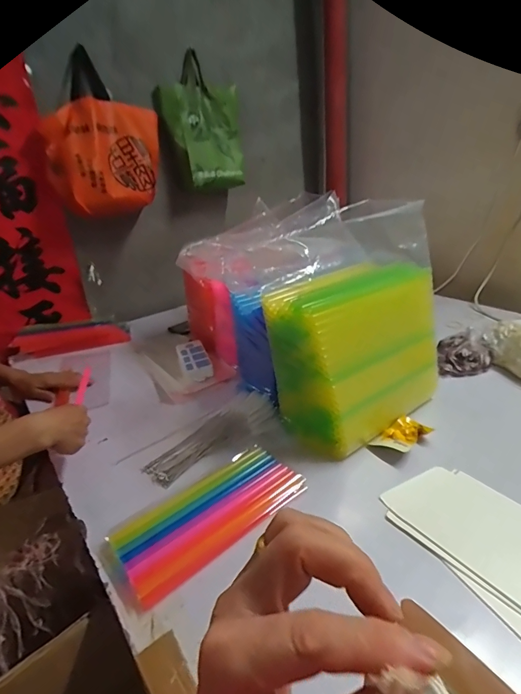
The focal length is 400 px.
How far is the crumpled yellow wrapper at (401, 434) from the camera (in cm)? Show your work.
Opposite edges: (368, 445), (433, 429)
Physical size ≈ 11.6 cm
Apparent size = √((433 − 368)² + (445 − 429)²) = 67 px
Depth = focal length × physical size / apparent size = 400 × 11.6 / 67 = 69.3 cm
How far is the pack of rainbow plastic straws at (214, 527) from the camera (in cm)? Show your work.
Opposite edges: (113, 584), (276, 459)
Physical size ≈ 29.4 cm
Apparent size = √((276 − 113)² + (584 − 459)²) = 205 px
Depth = focal length × physical size / apparent size = 400 × 29.4 / 205 = 57.4 cm
